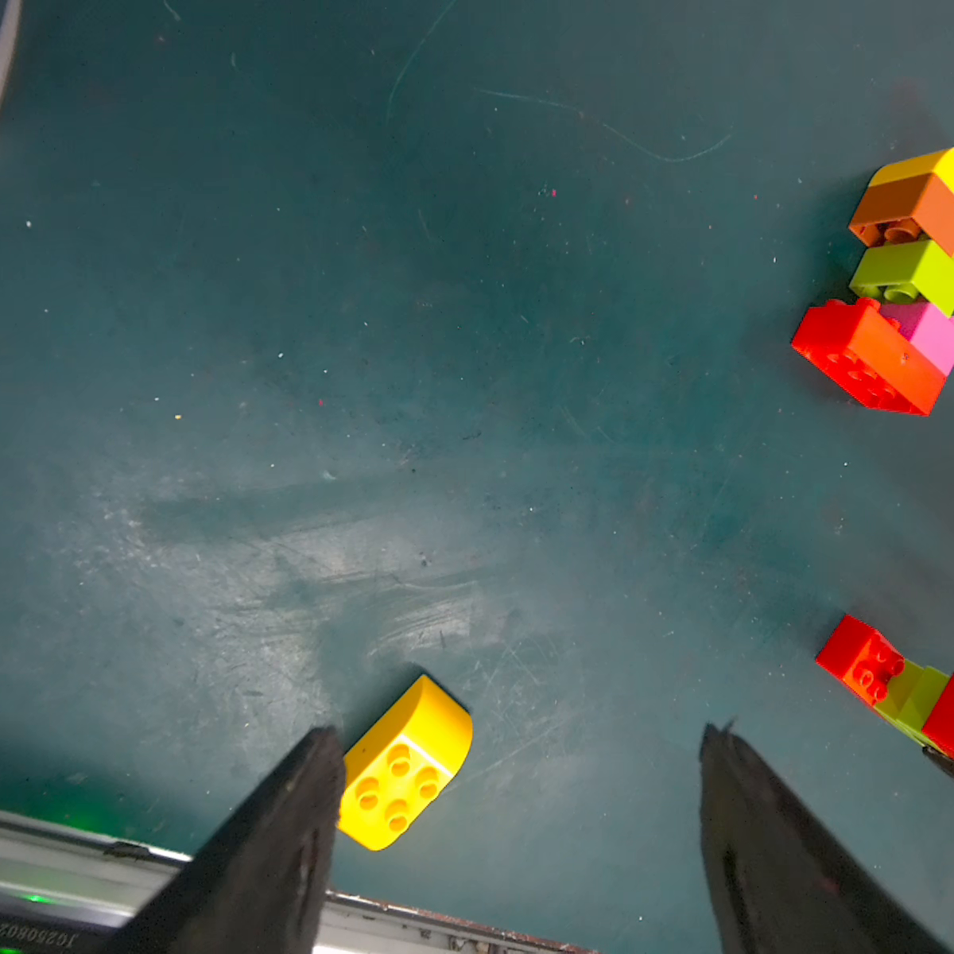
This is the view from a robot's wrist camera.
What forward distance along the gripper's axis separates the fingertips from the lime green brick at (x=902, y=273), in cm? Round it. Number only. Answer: 17
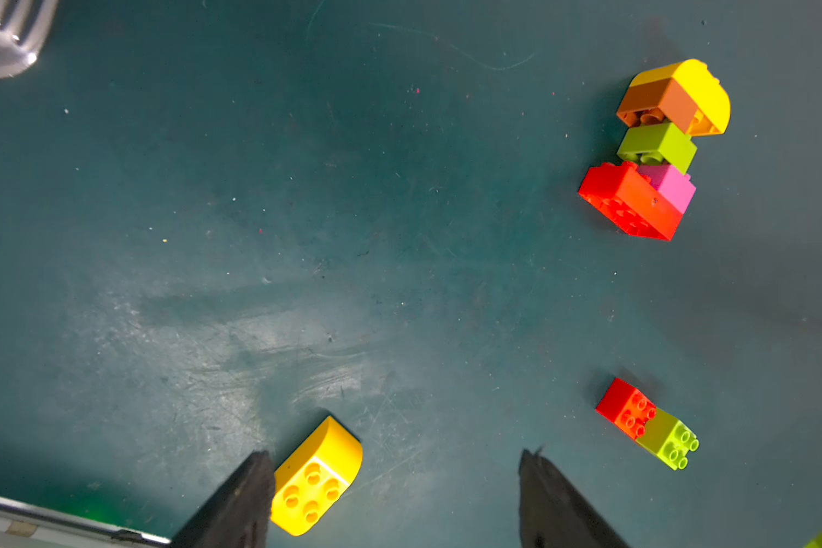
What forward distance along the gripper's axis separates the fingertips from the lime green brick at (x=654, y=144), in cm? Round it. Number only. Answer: 18
